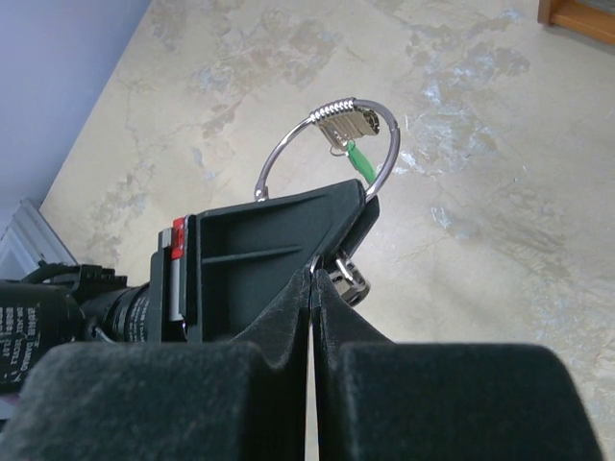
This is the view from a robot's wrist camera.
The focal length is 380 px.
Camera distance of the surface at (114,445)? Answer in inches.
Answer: 1.2 in from the camera.
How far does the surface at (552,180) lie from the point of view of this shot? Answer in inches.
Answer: 12.9 in.
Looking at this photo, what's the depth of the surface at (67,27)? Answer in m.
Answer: Approximately 0.605 m.
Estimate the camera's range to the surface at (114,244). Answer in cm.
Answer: Maybe 57.8 cm.
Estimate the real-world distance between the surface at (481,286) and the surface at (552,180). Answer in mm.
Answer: About 112 mm, straight-line.
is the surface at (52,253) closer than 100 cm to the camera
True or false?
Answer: true
